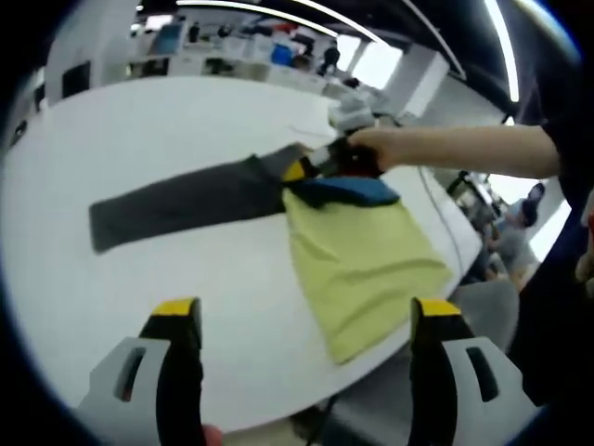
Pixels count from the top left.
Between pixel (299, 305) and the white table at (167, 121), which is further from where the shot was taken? The farther one is the white table at (167, 121).
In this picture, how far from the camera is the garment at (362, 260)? The garment at (362, 260) sits about 29.8cm away.
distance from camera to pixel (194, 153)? I'd say 32.2cm.
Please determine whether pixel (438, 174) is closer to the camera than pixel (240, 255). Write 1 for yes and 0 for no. 0
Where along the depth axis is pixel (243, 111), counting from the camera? About 51.8cm from the camera.
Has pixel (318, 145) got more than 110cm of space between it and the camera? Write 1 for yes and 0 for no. 0
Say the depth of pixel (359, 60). 416.7cm, roughly.
